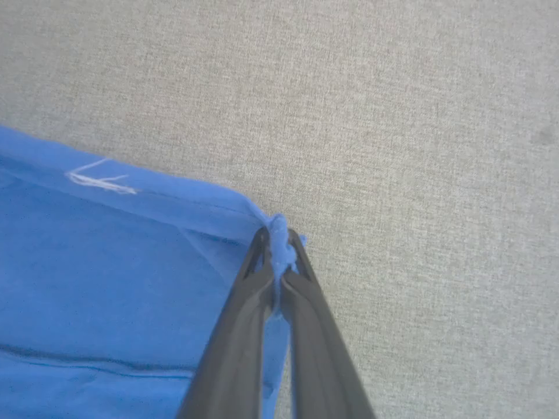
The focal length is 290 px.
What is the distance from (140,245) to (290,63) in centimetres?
13.9

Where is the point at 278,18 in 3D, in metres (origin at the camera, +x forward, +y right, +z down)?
(0.181, 0.000, -0.121)

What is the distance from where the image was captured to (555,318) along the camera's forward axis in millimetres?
163

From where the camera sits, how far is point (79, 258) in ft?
0.503

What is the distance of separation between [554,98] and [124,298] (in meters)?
0.283

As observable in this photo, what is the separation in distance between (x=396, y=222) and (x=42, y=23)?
10.05 inches

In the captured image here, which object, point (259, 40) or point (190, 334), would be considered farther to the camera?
point (259, 40)

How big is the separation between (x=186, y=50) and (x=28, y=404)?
0.222 metres

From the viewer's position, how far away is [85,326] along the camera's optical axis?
0.490 ft

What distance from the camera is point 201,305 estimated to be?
15.3 cm

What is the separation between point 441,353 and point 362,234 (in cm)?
7.6

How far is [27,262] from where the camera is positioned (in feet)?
0.498

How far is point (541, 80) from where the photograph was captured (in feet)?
0.597

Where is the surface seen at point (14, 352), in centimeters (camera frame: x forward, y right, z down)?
(14.7, -14.6, 7.9)

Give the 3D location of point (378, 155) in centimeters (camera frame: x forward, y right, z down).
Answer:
(16.7, 5.7, -3.1)

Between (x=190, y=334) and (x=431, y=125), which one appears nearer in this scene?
(x=190, y=334)

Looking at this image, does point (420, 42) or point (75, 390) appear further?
point (420, 42)

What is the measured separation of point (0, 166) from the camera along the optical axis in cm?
15.3

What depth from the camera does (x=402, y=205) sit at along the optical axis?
16.4cm

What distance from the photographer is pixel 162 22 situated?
6.98 inches
